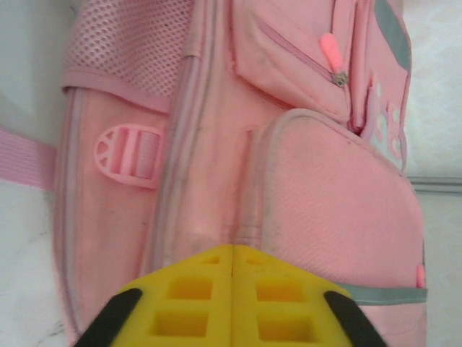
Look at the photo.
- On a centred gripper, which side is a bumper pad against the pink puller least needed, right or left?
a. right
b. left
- b
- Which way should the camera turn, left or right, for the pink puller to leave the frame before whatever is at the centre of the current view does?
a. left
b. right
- a
